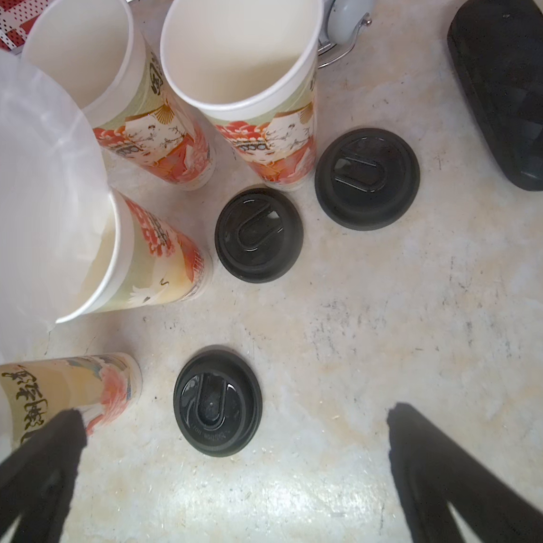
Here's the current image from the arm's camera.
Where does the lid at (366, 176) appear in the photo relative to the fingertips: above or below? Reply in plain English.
In the photo, the lid at (366, 176) is above the fingertips.
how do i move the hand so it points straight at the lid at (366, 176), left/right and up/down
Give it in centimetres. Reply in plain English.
Jog 11.7 centimetres right and 1.8 centimetres up.
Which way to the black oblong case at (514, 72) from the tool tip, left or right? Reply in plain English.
It's right for the black oblong case.
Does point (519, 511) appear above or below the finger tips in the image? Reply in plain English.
In the image, point (519, 511) is below the finger tips.
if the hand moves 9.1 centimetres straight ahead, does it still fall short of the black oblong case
yes
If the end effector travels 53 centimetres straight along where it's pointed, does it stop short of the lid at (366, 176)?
no
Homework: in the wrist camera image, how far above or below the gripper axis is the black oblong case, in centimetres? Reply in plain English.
Around 9.5 centimetres up, I think.
